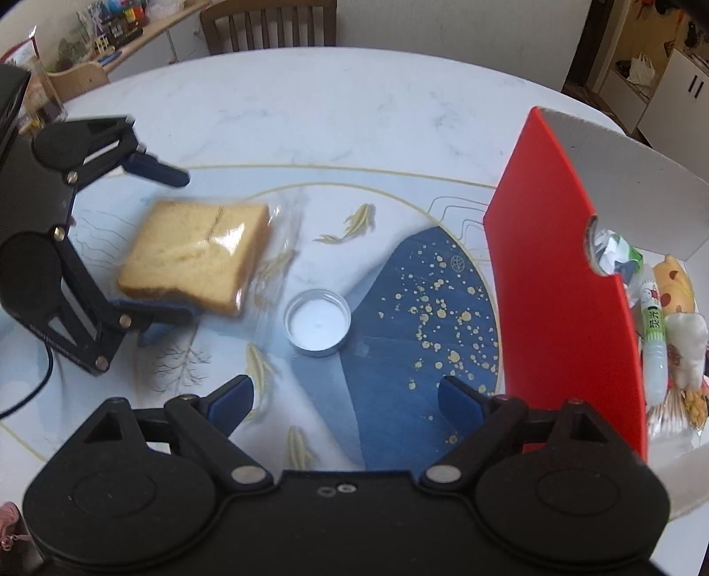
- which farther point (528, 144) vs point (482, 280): point (482, 280)
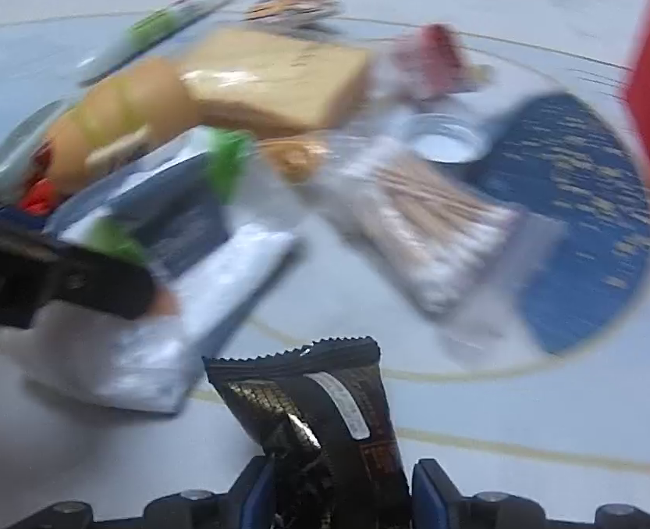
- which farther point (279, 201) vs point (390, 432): point (279, 201)
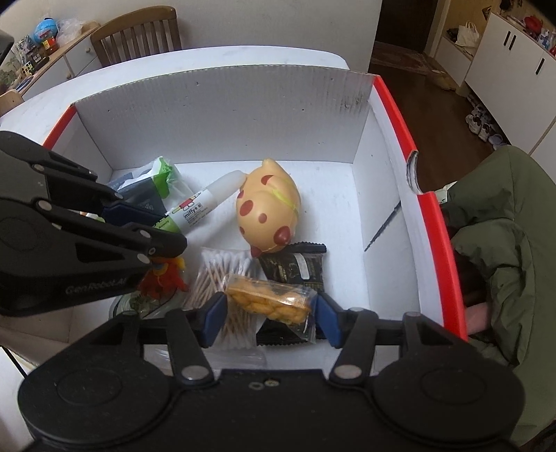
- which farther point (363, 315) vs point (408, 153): point (408, 153)
